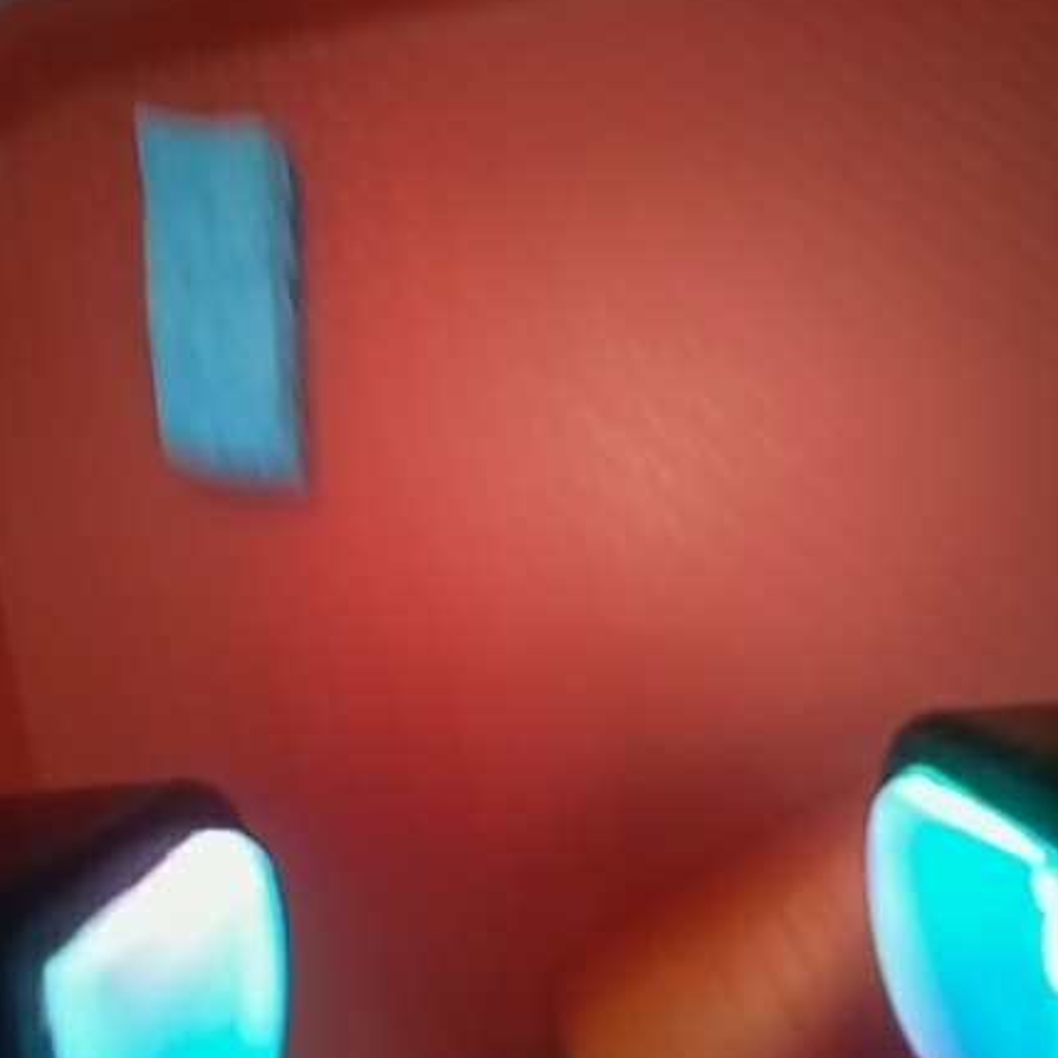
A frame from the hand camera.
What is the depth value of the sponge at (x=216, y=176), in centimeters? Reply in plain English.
The estimated depth of the sponge at (x=216, y=176) from the camera is 16.6 centimeters.
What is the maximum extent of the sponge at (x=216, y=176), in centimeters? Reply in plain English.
From one end to the other, the sponge at (x=216, y=176) is roughly 7.8 centimeters.
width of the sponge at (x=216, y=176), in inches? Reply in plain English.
The span of the sponge at (x=216, y=176) from edge to edge is 1.3 inches.
